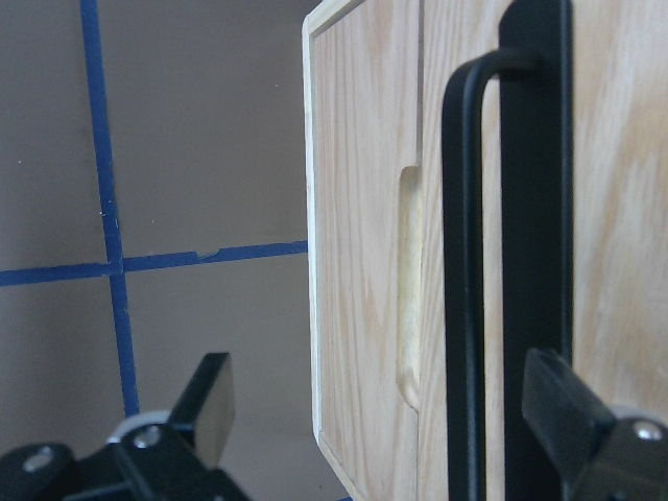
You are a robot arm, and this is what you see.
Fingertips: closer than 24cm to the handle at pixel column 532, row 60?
Yes

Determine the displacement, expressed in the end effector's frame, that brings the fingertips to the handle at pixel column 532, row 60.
Right 4.6cm / up 9.6cm / forward 1.1cm

